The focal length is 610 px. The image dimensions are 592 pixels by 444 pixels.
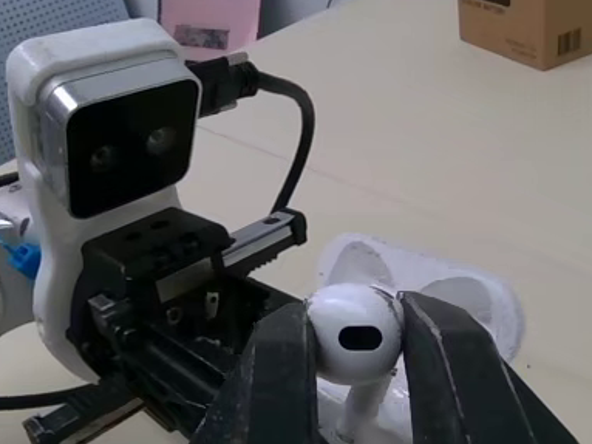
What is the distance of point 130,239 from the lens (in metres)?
0.181

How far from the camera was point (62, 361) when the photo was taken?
204 mm

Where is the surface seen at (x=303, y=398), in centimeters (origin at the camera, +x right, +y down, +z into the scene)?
(0.1, 2.1, 6.9)

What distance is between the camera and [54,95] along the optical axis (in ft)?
0.472

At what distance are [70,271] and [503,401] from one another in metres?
0.150

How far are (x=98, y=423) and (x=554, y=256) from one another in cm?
27.8

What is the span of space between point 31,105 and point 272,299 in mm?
86

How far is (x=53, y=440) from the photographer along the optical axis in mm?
166

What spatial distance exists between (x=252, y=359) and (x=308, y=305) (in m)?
0.022

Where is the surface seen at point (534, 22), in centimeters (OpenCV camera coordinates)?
(21.3, -17.8, 54.3)

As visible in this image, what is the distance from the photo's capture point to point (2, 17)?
47.34 inches

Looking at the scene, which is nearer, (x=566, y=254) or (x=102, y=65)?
(x=102, y=65)

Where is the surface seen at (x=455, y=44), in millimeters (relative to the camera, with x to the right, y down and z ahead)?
(170, -189, 650)

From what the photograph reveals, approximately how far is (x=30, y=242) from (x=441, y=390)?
19.4cm

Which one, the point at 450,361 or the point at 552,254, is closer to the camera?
the point at 450,361

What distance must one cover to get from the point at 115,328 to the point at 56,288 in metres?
0.032

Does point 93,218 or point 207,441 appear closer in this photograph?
point 207,441

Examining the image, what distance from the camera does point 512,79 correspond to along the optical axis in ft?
1.812

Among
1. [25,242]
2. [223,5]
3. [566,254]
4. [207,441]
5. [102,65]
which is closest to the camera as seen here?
[207,441]

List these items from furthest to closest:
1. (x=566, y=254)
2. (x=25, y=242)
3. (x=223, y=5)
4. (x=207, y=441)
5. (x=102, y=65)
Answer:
(x=223, y=5) → (x=566, y=254) → (x=25, y=242) → (x=102, y=65) → (x=207, y=441)

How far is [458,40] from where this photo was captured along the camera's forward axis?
0.657 m

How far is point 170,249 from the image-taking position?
176 mm

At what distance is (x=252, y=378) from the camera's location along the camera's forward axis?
2.88 inches
